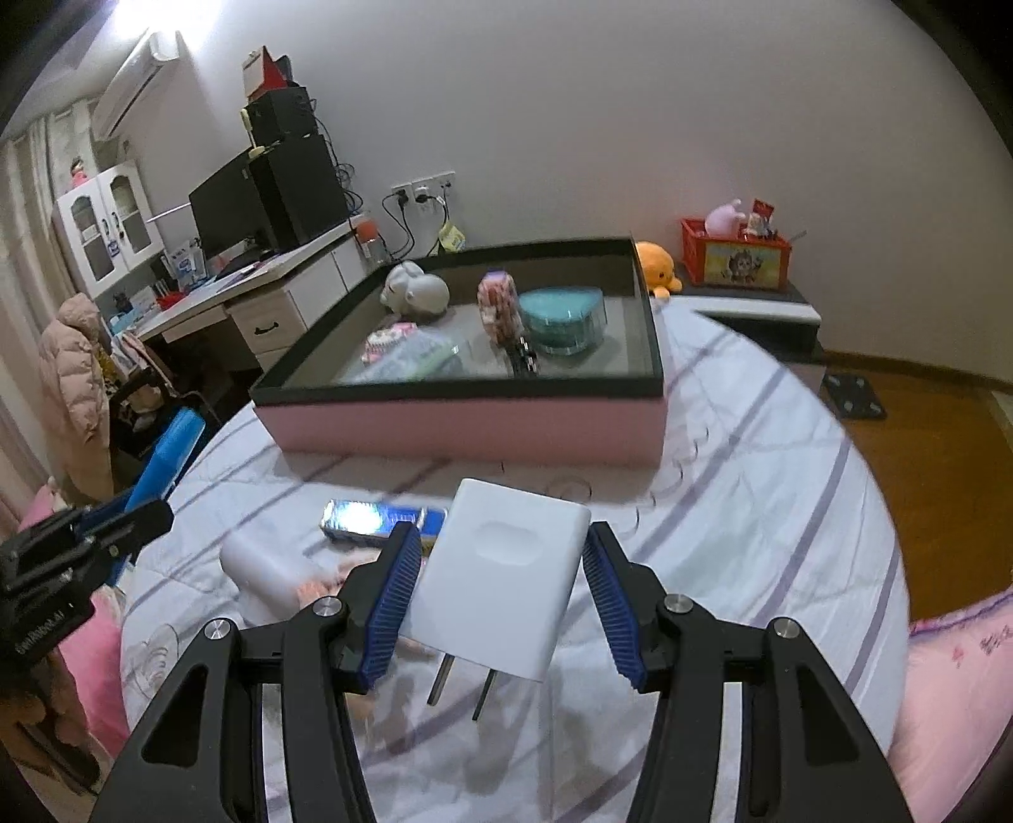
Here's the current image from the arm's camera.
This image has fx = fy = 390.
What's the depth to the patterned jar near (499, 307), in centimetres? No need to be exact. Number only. 30
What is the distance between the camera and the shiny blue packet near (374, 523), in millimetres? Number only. 201
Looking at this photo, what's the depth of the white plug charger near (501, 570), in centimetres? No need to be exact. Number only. 9
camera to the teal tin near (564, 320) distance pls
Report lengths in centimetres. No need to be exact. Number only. 27
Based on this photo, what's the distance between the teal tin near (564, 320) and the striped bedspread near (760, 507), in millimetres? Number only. 181
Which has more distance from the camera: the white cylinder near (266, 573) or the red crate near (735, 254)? red crate
